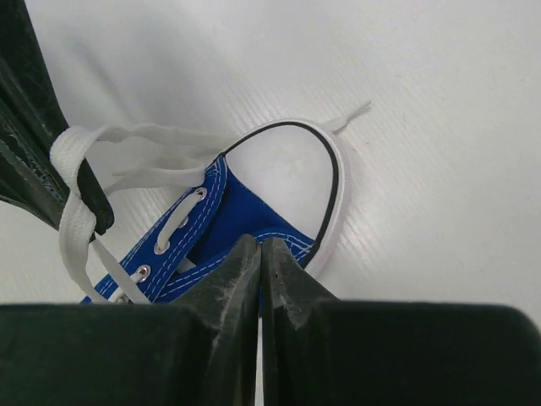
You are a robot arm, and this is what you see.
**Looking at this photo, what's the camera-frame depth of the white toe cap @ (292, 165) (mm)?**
Approx. 233 mm.

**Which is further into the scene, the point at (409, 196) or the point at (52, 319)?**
The point at (409, 196).

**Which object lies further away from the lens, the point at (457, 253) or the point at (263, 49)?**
The point at (263, 49).

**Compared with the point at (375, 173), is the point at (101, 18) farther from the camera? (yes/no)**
Yes.

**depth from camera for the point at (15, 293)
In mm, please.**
Approx. 245 mm.

